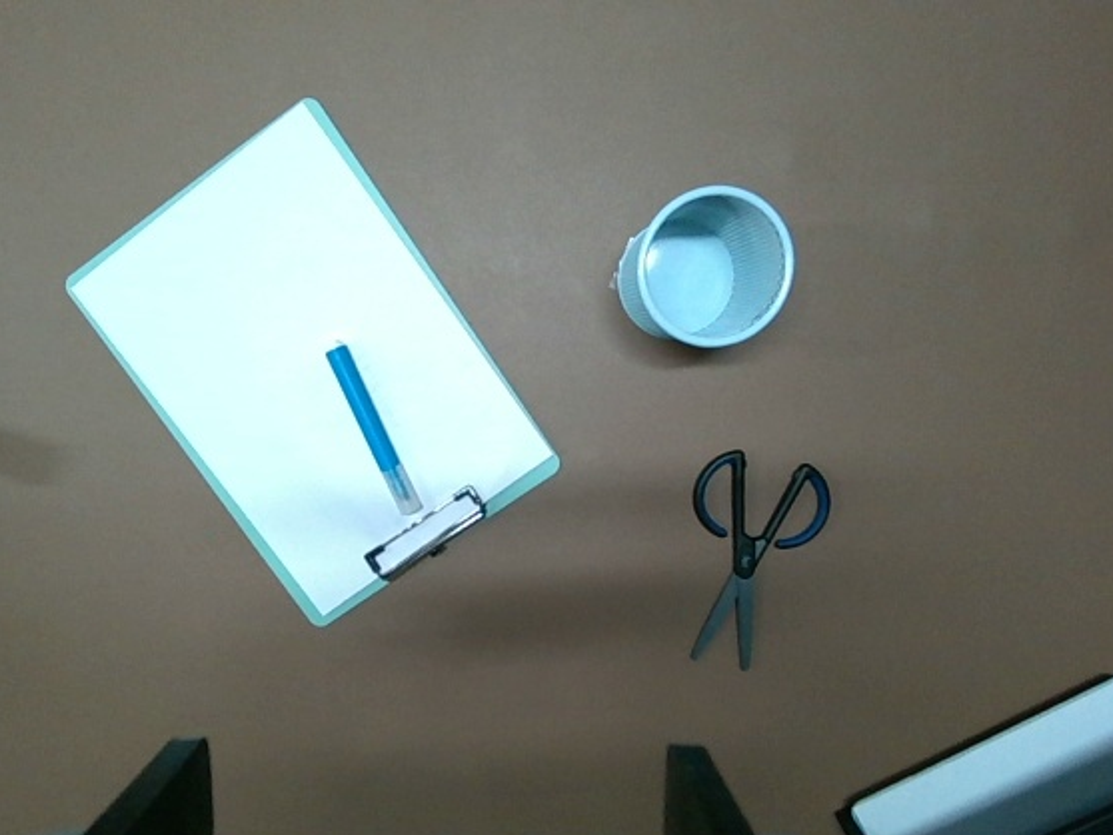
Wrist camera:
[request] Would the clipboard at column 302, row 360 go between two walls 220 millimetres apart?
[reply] No.
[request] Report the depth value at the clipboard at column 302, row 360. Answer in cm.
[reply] 55.2 centimetres.
